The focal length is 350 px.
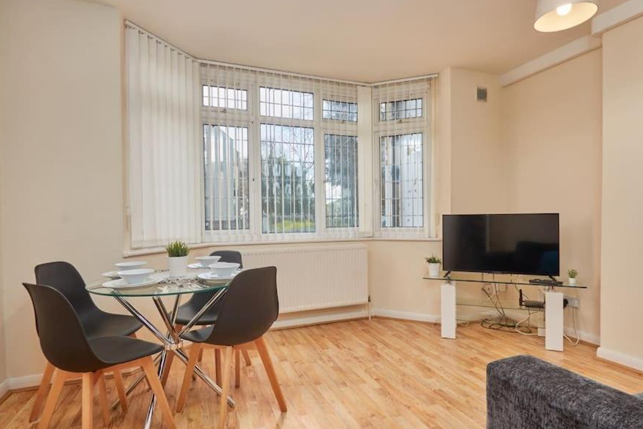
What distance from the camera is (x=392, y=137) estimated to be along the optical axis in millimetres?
4291

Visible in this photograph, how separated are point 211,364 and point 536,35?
4160 millimetres

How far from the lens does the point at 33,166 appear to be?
2.55m

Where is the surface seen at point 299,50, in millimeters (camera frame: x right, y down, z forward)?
(-221, -1621, 3466)

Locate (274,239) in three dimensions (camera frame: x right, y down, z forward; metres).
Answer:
(-0.53, 0.28, 3.91)

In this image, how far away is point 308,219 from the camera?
4094 mm

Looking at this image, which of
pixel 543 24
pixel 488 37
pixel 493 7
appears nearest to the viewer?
pixel 543 24

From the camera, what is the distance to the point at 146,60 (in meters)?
3.08

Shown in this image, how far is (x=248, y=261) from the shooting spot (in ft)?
12.0

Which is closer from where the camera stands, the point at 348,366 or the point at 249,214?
the point at 348,366

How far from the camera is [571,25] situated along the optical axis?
2223mm

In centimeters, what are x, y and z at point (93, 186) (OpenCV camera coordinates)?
(-174, -21, 268)

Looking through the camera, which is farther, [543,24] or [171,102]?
[171,102]

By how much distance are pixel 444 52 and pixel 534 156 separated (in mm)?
1527

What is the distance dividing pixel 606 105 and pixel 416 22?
5.70 feet

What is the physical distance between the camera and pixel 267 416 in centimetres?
218

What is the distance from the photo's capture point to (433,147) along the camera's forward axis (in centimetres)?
412

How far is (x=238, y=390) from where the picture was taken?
251 cm

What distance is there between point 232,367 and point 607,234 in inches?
131

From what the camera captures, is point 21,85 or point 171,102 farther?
point 171,102

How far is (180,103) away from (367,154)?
7.06 ft

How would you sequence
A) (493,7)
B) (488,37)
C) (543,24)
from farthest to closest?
(488,37) → (493,7) → (543,24)

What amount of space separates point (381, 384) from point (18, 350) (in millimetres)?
2616
